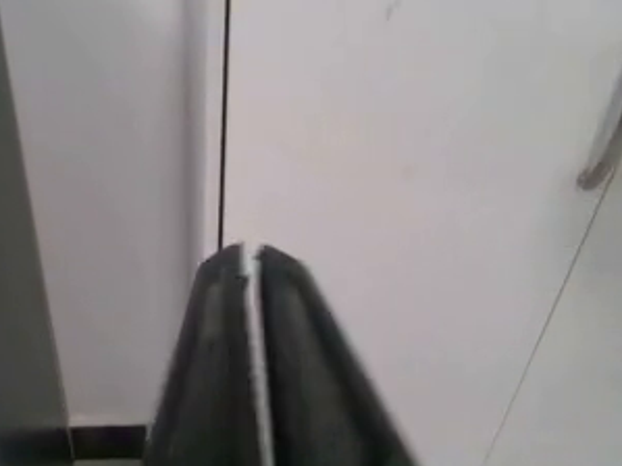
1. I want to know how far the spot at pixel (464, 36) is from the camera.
That's 0.380 m.
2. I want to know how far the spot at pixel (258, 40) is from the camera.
That's 0.351 m.
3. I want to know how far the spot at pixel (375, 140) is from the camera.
That's 0.401 m.
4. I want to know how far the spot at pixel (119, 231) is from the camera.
That's 0.686 m.
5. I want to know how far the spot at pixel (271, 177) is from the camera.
That's 0.398 m.
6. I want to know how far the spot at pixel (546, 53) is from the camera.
That's 0.397 m.
